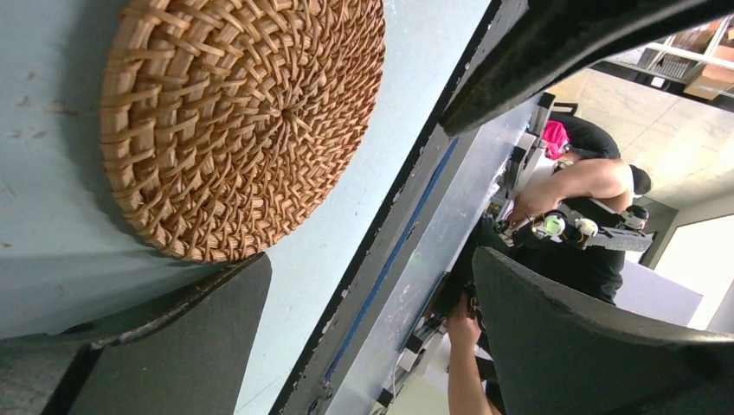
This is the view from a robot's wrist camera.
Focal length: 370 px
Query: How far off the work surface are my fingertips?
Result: ~3.5 cm.
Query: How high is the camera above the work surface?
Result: ~8.3 cm.
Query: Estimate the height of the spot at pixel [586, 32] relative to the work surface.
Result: ~7.9 cm.
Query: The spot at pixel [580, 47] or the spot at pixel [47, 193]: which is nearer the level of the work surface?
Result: The spot at pixel [47, 193].
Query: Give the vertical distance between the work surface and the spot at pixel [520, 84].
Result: ~7.3 cm.
